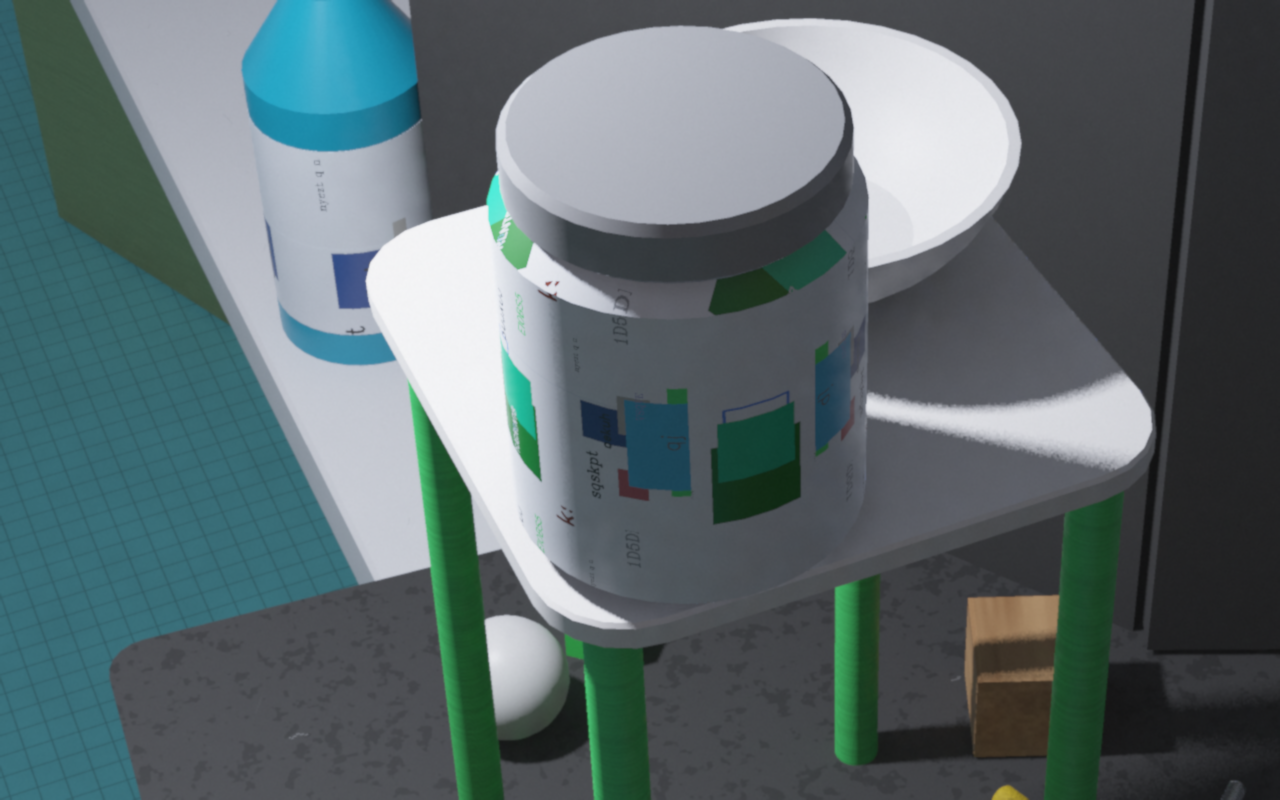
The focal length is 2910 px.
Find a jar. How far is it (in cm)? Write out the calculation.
Pixel: (682, 312)
Opposite edges: (678, 26), (678, 603)
Size in the image = 603 - 26 = 577 px
Actual size ≈ 12.5 cm
Depth = focal length · actual size / size in the image = 2910 · 12.5 / 577 = 63.0 cm
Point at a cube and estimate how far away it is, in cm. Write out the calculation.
Pixel: (1010, 673)
Opposite edges: (1006, 755), (1013, 597)
Size in the image = √((1013 - 1006)² + (755 - 597)²) = 158 px
Actual size ≈ 5.0 cm
Depth = focal length · actual size / size in the image = 2910 · 5.0 / 158 = 92.1 cm
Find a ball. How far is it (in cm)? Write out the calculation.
Pixel: (525, 676)
Opposite edges: (524, 618), (536, 732)
Size in the image = √((536 - 524)² + (732 - 618)²) = 115 px
Actual size ≈ 3.6 cm
Depth = focal length · actual size / size in the image = 2910 · 3.6 / 115 = 91.1 cm
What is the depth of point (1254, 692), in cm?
94.4
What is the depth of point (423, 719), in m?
0.951
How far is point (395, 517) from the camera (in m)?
1.027
